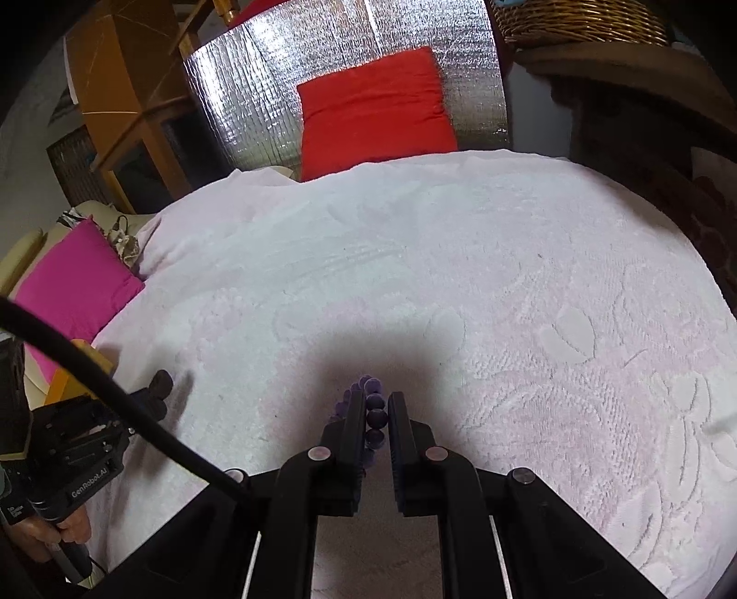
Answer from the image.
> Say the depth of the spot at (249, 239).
Around 39.9 centimetres.
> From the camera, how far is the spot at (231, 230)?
47.5 centimetres, roughly.
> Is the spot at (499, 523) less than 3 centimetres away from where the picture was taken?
no
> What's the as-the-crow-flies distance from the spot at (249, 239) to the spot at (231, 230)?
Approximately 12.0 centimetres.
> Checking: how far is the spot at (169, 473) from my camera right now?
Its depth is about 16.0 centimetres.
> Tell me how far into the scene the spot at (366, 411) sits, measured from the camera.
Its depth is about 11.8 centimetres.
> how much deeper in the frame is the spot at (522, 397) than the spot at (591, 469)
Around 4.3 centimetres deeper.
